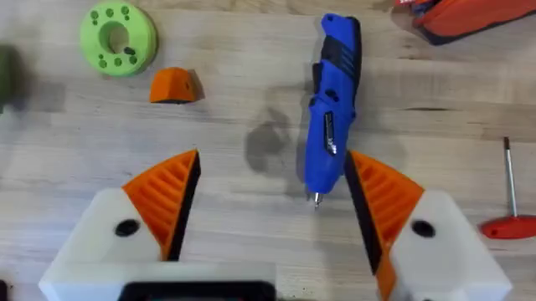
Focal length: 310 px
Do you know how wide the blue screwdriver is?
A) 5.2 centimetres
B) 8.5 centimetres
C) 3.2 centimetres
D) 14.0 centimetres
A
How far does the camera sit from the red-handled rod seen at column 514, row 227?
A) 74.2 centimetres
B) 37.1 centimetres
B
What would the blue screwdriver measure tip to tip?
A) 21.4 centimetres
B) 9.9 centimetres
A
